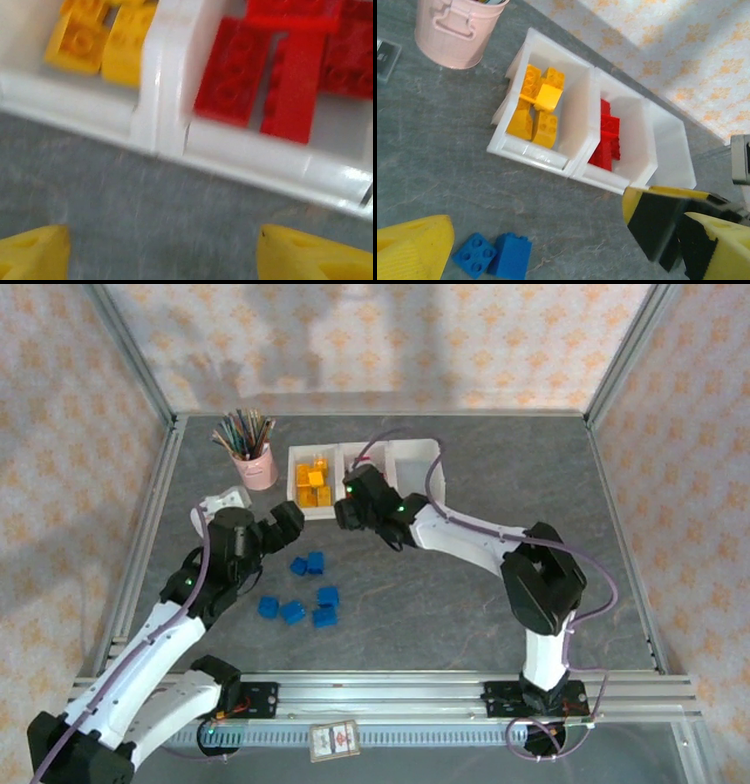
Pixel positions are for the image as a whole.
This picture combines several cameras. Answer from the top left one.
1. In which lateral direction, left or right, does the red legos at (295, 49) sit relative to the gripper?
right
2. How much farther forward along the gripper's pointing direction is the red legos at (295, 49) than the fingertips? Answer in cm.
11.8 cm
